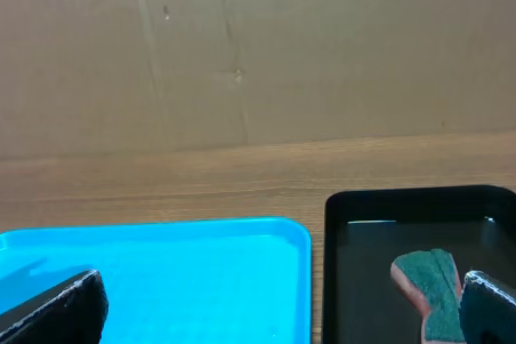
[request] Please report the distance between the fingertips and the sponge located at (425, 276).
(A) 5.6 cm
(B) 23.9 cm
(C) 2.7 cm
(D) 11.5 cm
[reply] B
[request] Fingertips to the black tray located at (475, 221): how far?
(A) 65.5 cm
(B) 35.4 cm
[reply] B
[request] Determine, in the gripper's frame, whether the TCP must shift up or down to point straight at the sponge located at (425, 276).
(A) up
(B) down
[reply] B
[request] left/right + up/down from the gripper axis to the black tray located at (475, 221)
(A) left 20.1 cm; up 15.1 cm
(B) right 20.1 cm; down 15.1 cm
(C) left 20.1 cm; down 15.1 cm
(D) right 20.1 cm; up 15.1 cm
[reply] B
